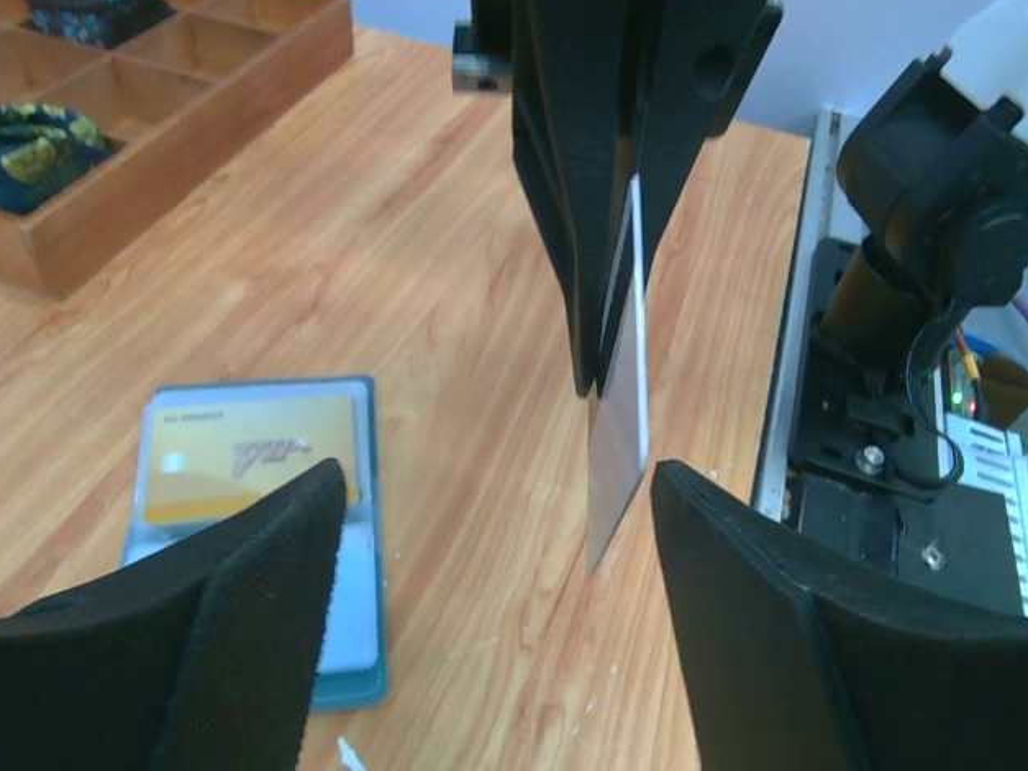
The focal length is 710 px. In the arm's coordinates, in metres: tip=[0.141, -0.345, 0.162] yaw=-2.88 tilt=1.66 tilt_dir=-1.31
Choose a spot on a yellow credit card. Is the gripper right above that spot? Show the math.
Yellow credit card: at (228, 447)
Where the gripper would land: (476, 729)
Offset right in the image ~ -0.112 m
Offset up in the image ~ 0.101 m
Image right, in the arm's axes = (cos(yaw), sin(yaw)) = (cos(-2.88), sin(-2.88)) = (-0.966, -0.259)
Image up, in the arm's axes = (-sin(yaw), cos(yaw)) = (0.259, -0.966)
Move = offset right * image right + offset up * image up = -0.112 * (-0.966, -0.259) + 0.101 * (0.259, -0.966) = (0.134, -0.069) m
New position = tip + move = (0.141, -0.345) + (0.134, -0.069) = (0.275, -0.414) m
Distance to move = sqrt(0.134**2 + (-0.069)**2) = 0.151 m
Lined up (within 0.02 m)? 0.151 >= 0.02, so no
